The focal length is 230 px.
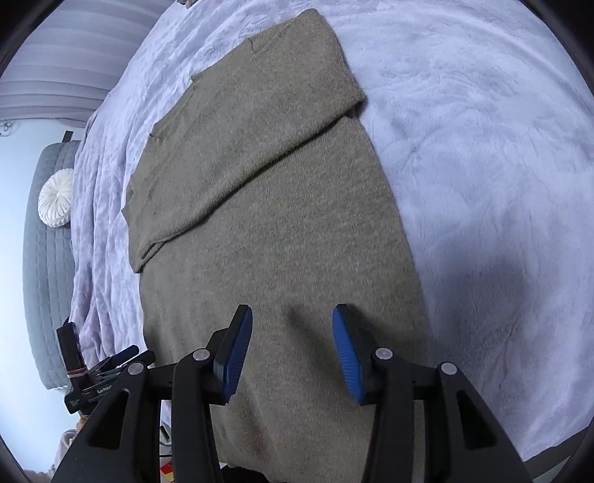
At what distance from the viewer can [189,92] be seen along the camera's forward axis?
253mm

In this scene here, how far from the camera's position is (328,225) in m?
0.147

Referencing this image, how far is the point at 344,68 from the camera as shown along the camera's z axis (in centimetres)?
13.0

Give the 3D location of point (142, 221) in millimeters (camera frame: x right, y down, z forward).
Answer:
(-246, -51, 320)

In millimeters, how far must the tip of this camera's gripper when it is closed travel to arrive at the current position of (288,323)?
36

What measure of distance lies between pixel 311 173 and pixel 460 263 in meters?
0.113

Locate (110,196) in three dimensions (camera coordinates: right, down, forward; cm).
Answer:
(-54.1, -16.8, 51.0)

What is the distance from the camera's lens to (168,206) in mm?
268

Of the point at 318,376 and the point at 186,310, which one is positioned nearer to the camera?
the point at 318,376

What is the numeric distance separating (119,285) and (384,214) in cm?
59.4

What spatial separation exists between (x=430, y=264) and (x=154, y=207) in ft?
1.123

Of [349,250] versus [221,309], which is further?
[221,309]

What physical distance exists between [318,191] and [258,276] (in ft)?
0.262

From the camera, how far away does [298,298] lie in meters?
0.158

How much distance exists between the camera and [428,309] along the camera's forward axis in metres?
0.108

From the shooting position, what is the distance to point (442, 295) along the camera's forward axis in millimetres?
104

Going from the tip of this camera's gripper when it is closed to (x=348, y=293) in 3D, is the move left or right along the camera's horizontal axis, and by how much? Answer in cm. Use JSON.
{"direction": "right", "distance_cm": 3.4}

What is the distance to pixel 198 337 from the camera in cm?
22.4

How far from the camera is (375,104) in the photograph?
0.414 feet

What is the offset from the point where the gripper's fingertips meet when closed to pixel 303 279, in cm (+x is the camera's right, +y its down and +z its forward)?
(0.7, -1.8, 2.7)

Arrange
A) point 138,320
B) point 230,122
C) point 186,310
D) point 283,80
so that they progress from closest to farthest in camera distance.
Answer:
1. point 283,80
2. point 230,122
3. point 186,310
4. point 138,320

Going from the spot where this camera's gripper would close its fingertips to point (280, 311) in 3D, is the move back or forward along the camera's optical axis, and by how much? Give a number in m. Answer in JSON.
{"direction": "forward", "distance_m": 0.037}

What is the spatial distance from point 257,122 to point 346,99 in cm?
8.1

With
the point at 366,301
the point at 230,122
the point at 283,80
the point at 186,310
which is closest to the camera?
the point at 366,301

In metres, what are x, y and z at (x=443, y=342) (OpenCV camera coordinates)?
(0.087, 0.051, 0.101)

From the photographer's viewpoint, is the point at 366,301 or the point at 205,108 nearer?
the point at 366,301

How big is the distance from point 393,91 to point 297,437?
27.7 cm
